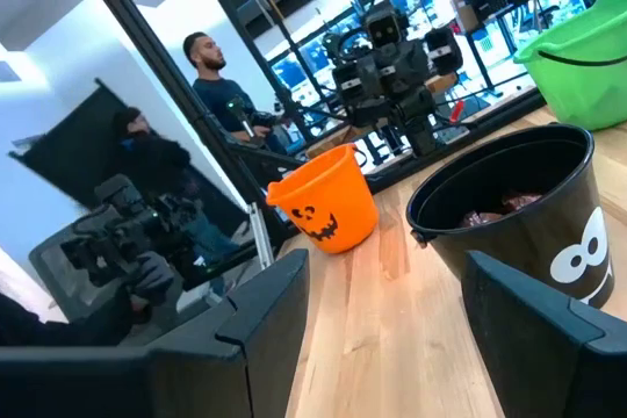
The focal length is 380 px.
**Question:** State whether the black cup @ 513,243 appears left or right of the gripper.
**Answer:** right

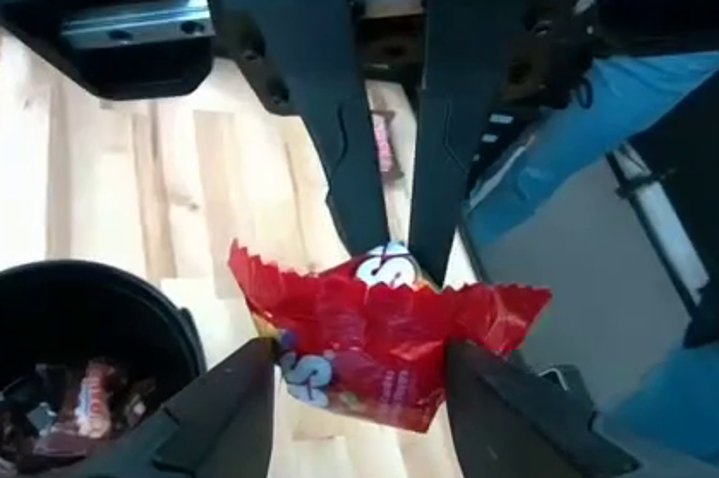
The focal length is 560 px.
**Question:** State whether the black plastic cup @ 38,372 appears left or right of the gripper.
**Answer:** left

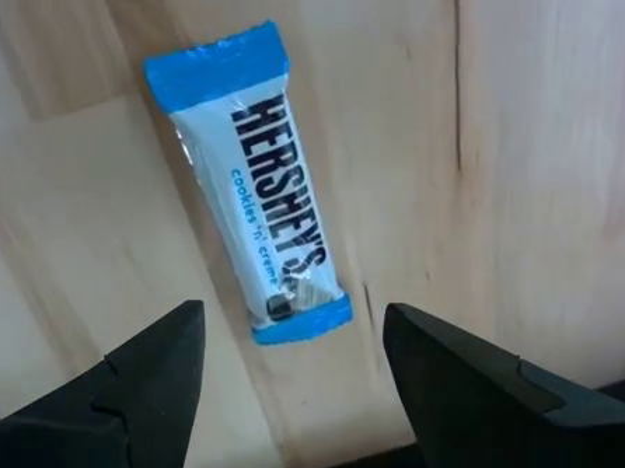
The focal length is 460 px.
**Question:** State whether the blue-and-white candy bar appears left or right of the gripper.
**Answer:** left

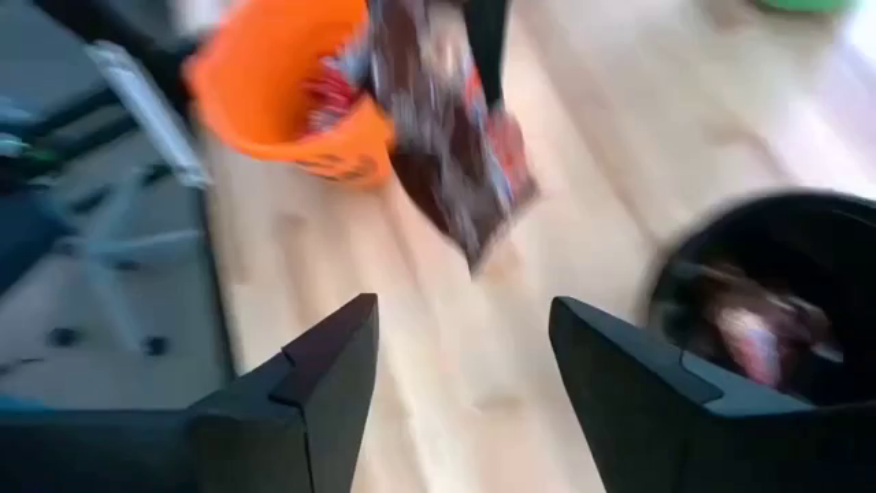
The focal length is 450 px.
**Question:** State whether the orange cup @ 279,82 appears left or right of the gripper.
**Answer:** left

